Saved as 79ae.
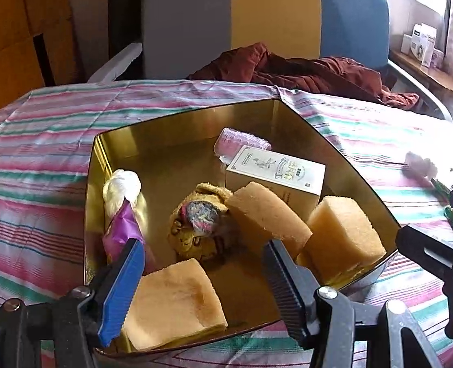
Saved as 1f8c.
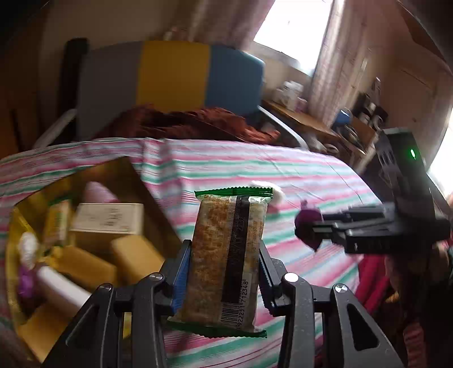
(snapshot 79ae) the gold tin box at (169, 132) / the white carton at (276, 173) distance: 17.8 centimeters
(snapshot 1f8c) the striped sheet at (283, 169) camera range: 49.1 centimeters
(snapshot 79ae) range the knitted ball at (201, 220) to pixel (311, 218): 10.3 centimeters
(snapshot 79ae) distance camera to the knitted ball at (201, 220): 20.2 centimeters
